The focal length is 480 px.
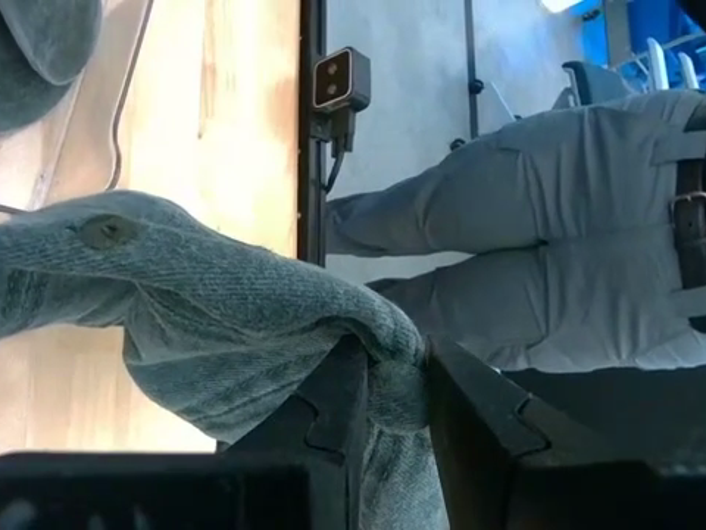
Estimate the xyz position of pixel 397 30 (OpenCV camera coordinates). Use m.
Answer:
(0.166, -0.876, 1.786)

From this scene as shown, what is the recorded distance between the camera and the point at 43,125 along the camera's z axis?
0.270 metres

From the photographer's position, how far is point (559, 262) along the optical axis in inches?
29.15

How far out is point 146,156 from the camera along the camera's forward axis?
0.315 meters

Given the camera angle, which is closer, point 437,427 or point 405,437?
point 437,427

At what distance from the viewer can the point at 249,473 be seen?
34 mm

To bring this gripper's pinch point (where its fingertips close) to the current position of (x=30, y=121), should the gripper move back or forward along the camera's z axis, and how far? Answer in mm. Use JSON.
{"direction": "forward", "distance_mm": 141}

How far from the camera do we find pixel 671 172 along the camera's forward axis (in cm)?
64.2

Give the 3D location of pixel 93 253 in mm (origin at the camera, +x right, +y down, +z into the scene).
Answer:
(-54, -2, 97)

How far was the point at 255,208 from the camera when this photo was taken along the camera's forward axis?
14.83 inches

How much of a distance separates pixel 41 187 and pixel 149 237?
8.65 inches

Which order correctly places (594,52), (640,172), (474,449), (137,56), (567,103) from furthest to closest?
1. (594,52)
2. (567,103)
3. (640,172)
4. (137,56)
5. (474,449)

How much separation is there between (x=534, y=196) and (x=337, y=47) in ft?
3.416

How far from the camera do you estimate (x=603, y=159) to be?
690 millimetres

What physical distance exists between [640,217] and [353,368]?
708mm

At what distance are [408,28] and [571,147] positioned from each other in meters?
1.342

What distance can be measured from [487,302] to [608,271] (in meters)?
0.191

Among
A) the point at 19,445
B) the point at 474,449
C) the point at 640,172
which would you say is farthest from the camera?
the point at 640,172

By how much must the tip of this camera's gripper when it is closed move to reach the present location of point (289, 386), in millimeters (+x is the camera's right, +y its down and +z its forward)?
(-22, 9, 6)

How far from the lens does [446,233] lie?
2.764ft

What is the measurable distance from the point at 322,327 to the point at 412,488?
0.146ft

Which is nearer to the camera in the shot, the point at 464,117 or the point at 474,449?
the point at 474,449

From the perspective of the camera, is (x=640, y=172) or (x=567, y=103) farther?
(x=567, y=103)

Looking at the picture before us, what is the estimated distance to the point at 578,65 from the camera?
1.708 meters

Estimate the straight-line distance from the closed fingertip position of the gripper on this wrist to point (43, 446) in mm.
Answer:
244

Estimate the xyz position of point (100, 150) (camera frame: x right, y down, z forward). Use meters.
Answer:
(-0.159, -0.072, 0.293)

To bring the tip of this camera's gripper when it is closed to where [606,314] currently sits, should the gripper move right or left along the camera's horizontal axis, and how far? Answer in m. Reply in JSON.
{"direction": "right", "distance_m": 0.367}
